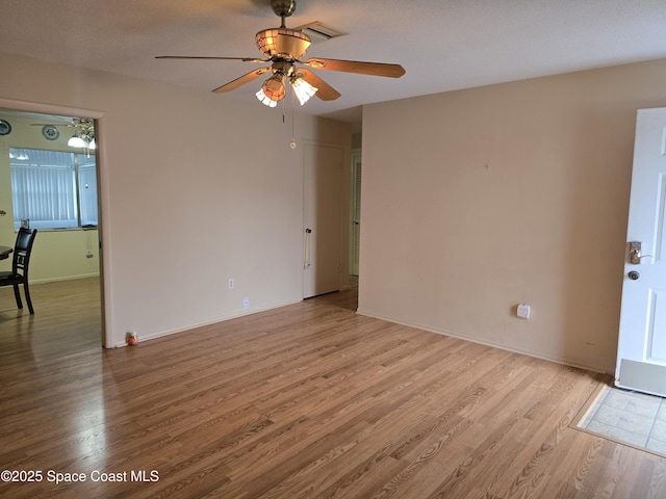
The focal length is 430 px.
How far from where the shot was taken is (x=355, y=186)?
704 cm

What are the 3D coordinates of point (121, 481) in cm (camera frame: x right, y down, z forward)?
(-102, 112, 210)

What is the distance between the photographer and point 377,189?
4875 mm

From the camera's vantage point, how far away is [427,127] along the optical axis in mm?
4391

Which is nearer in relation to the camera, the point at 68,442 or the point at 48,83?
the point at 68,442

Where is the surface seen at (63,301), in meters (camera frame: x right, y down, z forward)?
(-3.47, 0.68, 5.61)

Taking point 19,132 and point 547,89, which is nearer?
point 547,89

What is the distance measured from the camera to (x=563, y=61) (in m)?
3.21

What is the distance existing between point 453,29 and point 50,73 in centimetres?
306

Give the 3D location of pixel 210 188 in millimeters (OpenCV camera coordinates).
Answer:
(-1279, -637, 4547)

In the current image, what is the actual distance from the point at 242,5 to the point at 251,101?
2.49 m

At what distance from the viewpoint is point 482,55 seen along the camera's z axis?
3.10 meters

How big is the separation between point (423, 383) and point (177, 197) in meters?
2.87

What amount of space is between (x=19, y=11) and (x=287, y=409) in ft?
9.20

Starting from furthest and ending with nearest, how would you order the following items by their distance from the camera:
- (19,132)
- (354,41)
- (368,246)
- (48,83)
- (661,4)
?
(19,132)
(368,246)
(48,83)
(354,41)
(661,4)

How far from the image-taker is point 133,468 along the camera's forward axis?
7.22ft

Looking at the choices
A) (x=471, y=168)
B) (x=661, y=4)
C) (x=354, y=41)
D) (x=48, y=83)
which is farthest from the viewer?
(x=471, y=168)

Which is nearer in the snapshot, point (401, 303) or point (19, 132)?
point (401, 303)

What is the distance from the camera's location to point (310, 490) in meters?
2.06

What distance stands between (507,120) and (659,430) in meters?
2.59

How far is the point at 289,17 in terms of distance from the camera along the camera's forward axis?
8.09ft

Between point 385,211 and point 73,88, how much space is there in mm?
3117

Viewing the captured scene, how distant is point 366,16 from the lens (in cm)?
244
